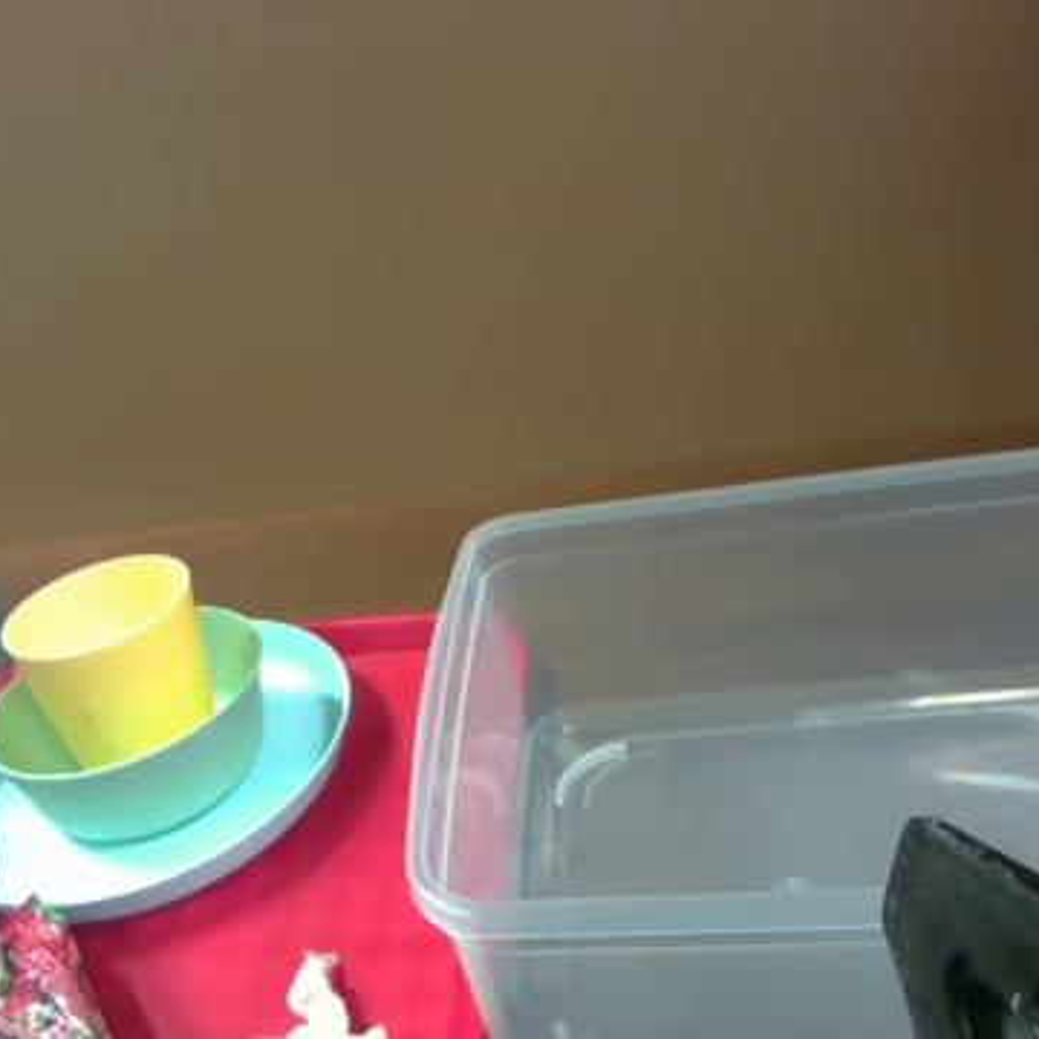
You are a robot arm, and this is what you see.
Question: Estimate how far from the lens the yellow cup at 105,636 is. I need it in inches. Return JSON.
Answer: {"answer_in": 14.0}

Question: I'm curious how wide the yellow cup at 105,636 is. I need it in inches. Return JSON.
Answer: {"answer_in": 2.6}

Question: The red tray at 194,962 is how far from the camera, in inches? Return JSON.
Answer: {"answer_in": 12.5}

